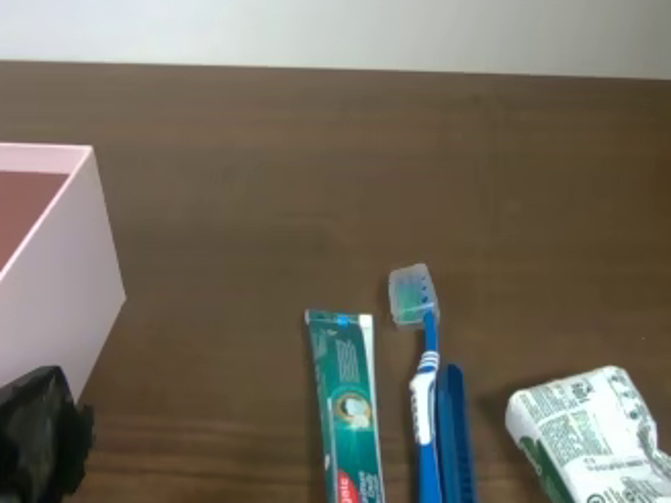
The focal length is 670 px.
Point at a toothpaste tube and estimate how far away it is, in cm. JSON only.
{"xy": [338, 332], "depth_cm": 31.8}
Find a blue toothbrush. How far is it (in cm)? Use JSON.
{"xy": [414, 307], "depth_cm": 33.6}
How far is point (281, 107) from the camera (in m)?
0.55
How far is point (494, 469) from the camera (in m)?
0.27
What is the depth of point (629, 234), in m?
0.42
